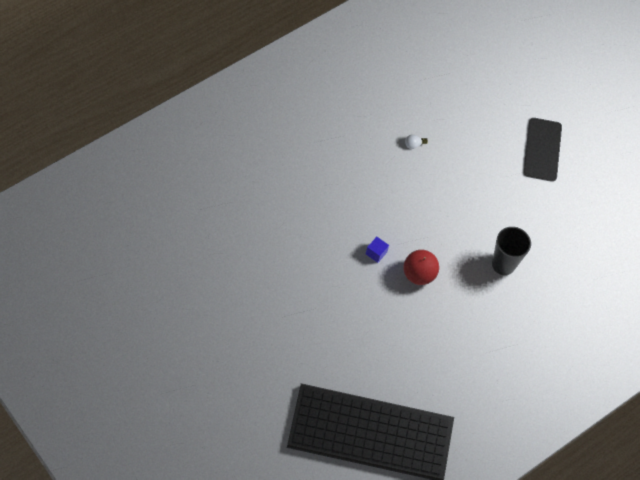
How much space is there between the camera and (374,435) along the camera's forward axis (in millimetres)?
2882

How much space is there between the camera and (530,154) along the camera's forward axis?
126.53 inches

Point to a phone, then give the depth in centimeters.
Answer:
(543,149), 322.3 centimeters

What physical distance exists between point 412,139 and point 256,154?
0.326m

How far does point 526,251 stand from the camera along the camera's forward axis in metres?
3.019

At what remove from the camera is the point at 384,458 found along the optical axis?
2863 millimetres

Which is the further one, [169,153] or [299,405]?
[169,153]

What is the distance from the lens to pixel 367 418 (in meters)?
2.896

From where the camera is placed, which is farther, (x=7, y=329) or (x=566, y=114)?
(x=566, y=114)

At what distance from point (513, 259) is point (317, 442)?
0.532m

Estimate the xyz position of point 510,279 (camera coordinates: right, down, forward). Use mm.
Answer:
(385, 80, 3082)

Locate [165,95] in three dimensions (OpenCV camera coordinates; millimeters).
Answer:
(-401, -375, 3965)

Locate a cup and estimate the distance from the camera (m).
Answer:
(510, 249), 3.084 m

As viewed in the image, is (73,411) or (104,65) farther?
(104,65)

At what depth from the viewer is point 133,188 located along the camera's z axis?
3.096 m

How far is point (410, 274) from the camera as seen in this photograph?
301.5 centimetres

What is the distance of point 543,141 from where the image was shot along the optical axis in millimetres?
3232

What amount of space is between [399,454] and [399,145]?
0.688m

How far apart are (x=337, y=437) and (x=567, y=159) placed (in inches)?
31.96
